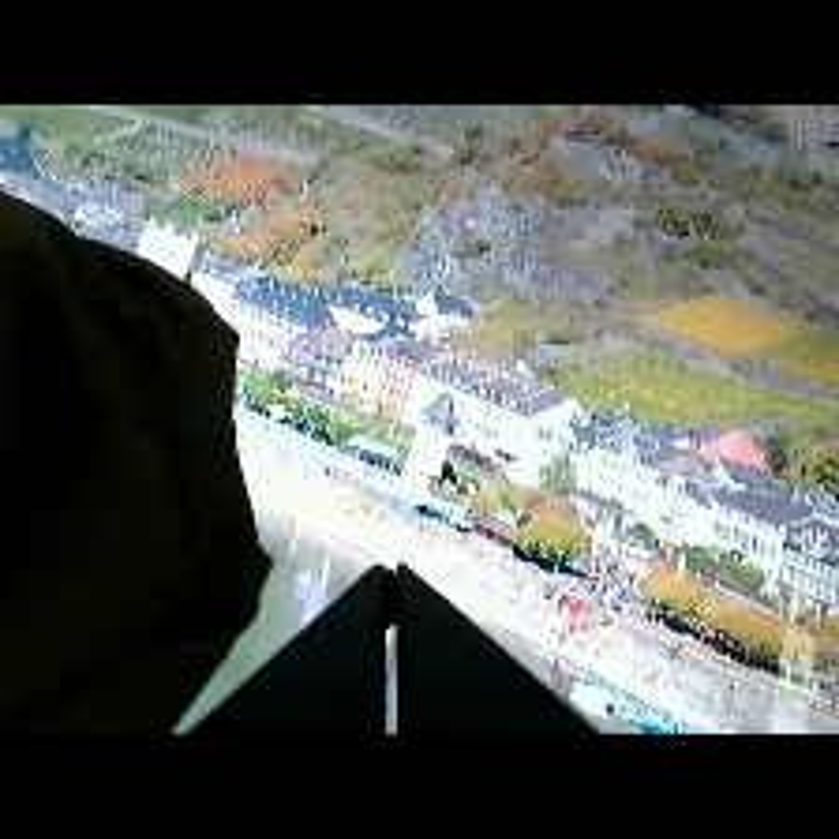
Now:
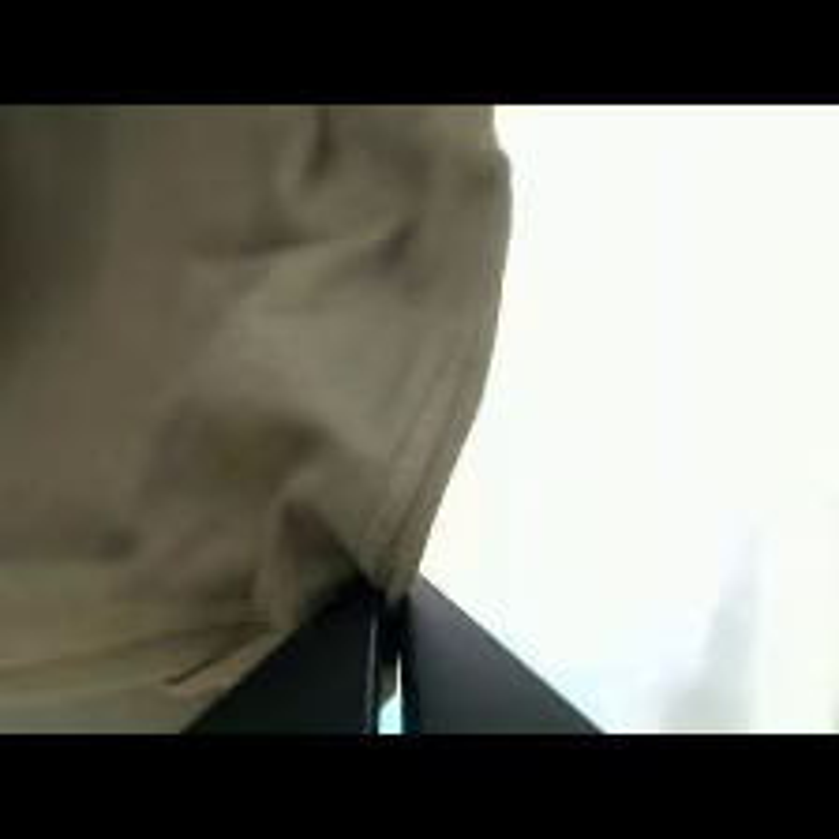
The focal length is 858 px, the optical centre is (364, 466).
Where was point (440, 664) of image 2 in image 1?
on the gripper
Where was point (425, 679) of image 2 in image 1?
on the gripper
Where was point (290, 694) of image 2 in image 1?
on the gripper
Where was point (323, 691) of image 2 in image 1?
on the gripper
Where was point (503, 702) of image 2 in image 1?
on the gripper
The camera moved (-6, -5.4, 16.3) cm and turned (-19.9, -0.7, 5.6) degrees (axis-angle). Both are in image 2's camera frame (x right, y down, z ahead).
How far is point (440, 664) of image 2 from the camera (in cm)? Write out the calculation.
Match in image 1: it moves with the camera, so can't triangulate
Depth by eye ≈ 12.1 cm
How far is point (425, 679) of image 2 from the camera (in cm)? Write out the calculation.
Match in image 1: it moves with the camera, so can't triangulate
Depth by eye ≈ 12.2 cm
